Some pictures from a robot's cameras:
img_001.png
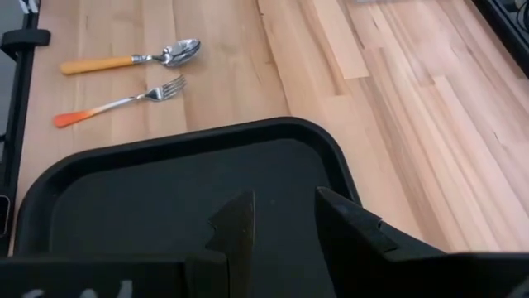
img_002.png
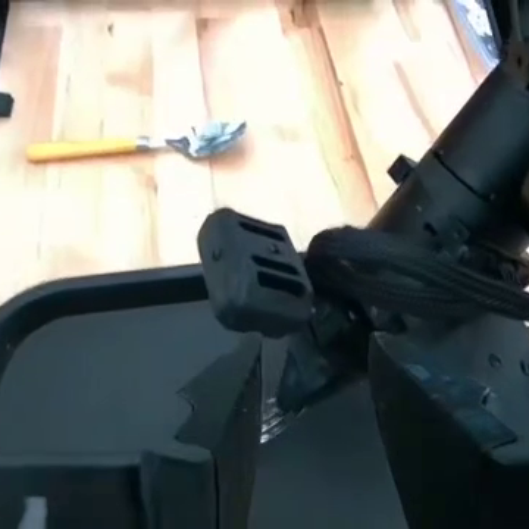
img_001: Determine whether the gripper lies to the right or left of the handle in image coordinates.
Right.
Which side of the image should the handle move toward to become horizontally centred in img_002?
Right.
